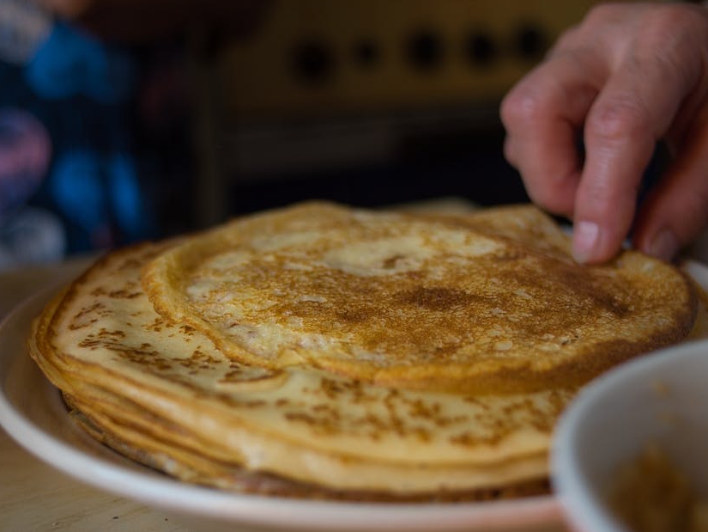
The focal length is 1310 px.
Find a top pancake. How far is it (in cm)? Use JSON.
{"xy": [419, 297], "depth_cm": 45.9}
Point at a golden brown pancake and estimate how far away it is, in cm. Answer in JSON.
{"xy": [328, 401], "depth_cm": 39.2}
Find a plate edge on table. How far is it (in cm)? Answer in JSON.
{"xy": [263, 503], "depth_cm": 35.4}
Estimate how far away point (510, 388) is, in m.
0.400
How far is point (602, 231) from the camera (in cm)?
51.2
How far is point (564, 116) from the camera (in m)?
0.554
